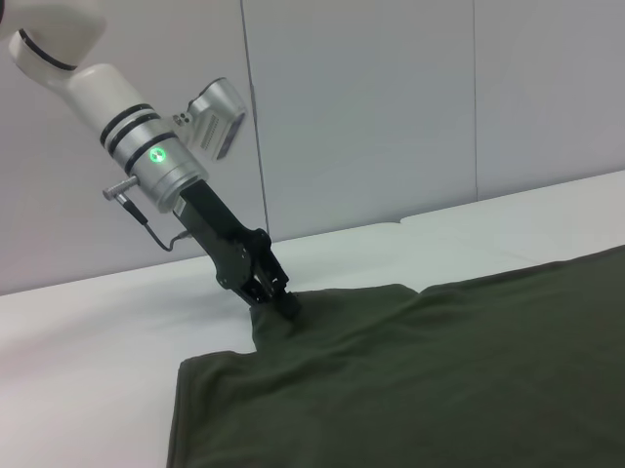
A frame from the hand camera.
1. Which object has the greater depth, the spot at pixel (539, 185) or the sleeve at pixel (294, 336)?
The spot at pixel (539, 185).
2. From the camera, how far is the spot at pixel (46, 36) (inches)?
Approx. 20.3 in.
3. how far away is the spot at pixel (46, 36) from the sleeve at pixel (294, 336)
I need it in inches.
Approx. 13.3 in.
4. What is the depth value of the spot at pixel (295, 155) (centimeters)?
Approx. 86.7 cm.
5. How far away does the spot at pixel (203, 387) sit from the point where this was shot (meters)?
Approx. 0.442 m.
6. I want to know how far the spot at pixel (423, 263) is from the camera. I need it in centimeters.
Approx. 71.1 cm.
